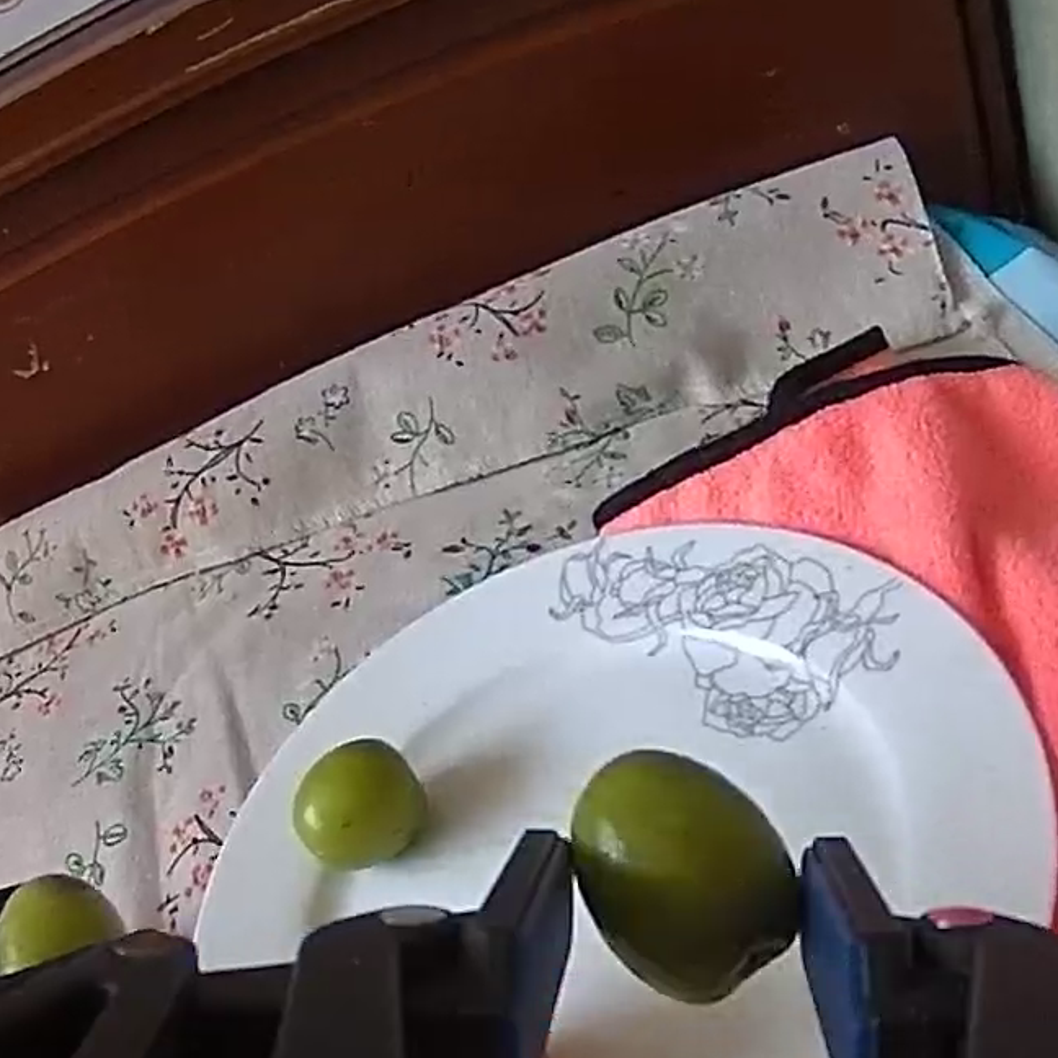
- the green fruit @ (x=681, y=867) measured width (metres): 0.02
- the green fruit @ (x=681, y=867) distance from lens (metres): 0.13
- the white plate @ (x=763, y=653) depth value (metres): 0.29
